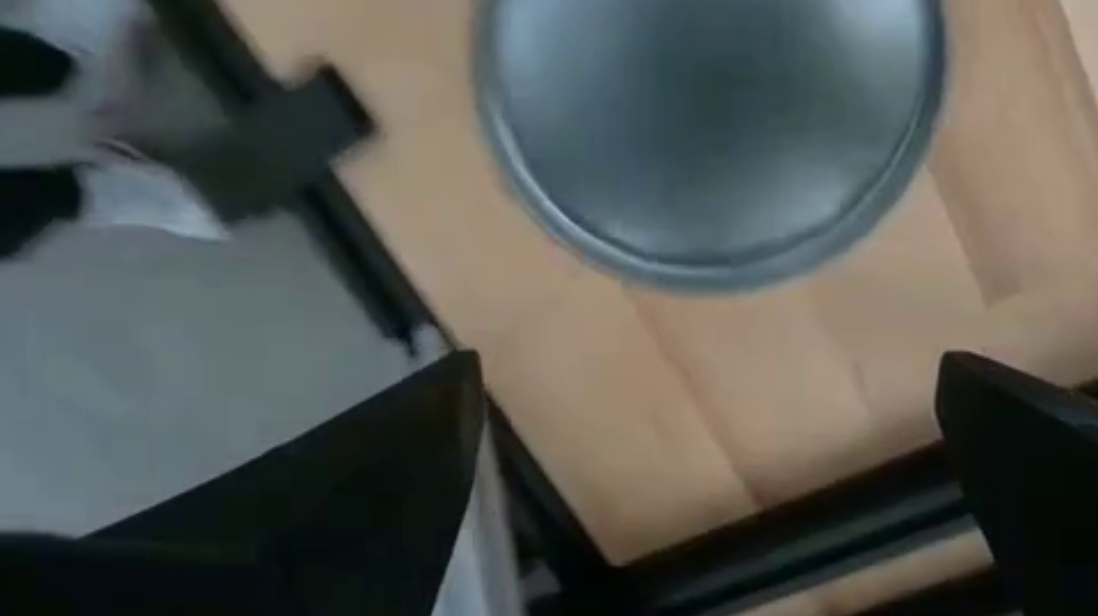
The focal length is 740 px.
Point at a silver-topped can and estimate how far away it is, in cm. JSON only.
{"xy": [711, 76], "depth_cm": 10.0}
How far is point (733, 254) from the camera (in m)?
0.109
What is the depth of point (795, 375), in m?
0.224
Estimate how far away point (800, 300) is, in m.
0.216
